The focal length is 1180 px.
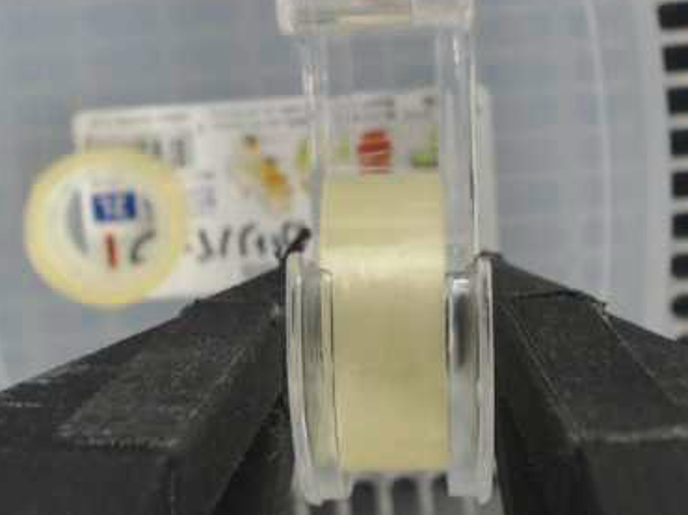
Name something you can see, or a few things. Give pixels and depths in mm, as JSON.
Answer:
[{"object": "tape dispenser", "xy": [387, 302], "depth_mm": 143}]

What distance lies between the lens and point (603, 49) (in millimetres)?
324

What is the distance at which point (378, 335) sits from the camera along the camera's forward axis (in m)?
0.14

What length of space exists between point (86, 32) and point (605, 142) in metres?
0.15

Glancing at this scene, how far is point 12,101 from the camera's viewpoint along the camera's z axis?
13.17 inches

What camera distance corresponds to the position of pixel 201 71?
13.04 inches

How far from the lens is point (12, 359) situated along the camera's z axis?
1.129 ft

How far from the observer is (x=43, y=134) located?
13.18 inches

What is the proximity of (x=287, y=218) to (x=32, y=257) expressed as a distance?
0.223ft

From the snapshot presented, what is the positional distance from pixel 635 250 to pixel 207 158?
0.12 meters

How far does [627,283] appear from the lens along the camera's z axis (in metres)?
0.33

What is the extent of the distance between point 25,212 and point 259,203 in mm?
67

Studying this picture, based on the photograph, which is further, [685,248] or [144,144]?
[685,248]

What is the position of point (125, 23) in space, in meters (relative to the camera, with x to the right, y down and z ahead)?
(-0.060, -0.065, 0.331)

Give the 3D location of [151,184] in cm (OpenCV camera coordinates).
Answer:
(-5.2, -2.0, 32.1)

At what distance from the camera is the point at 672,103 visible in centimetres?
40.0
